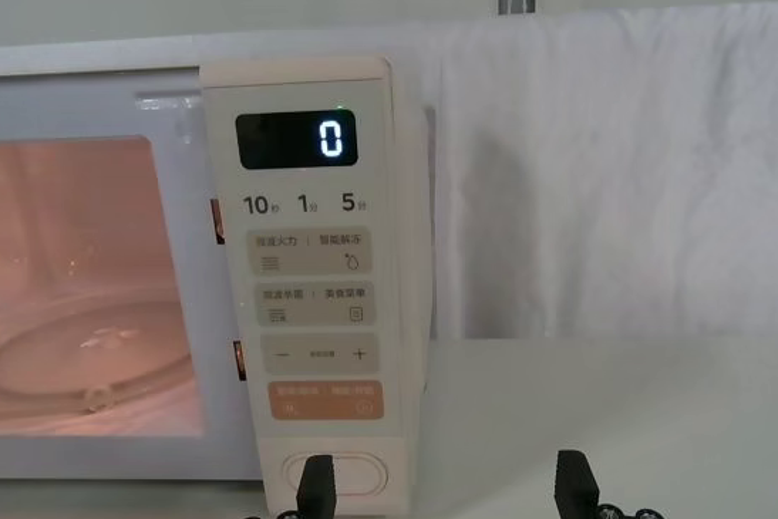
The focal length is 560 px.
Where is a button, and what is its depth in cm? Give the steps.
Pixel: (352, 351)
Opposite edges: (263, 354), (377, 352)
Size in pixels = sqrt((377 - 263)**2 + (354 - 352)**2) = 114 px
Physical size ~ 5.7 cm
Distance = focal length * physical size / size in pixels = 560 * 5.7 / 114 = 28.0 cm
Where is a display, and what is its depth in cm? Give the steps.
Pixel: (282, 138)
Opposite edges: (238, 143), (356, 136)
Size in pixels = sqrt((356 - 238)**2 + (143 - 136)**2) = 118 px
Physical size ~ 5.2 cm
Distance = focal length * physical size / size in pixels = 560 * 5.2 / 118 = 24.7 cm
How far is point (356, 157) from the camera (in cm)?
24.7
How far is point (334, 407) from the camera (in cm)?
29.0
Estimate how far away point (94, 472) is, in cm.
31.5
